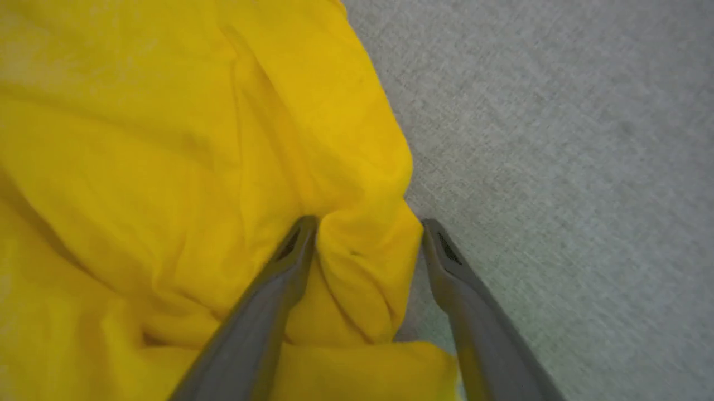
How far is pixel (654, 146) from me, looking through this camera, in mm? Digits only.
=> 86
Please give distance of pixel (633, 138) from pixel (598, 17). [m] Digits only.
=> 0.042
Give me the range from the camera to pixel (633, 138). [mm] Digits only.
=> 87
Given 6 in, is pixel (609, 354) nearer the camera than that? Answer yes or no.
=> Yes.
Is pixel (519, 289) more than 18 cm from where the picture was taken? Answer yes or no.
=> No.
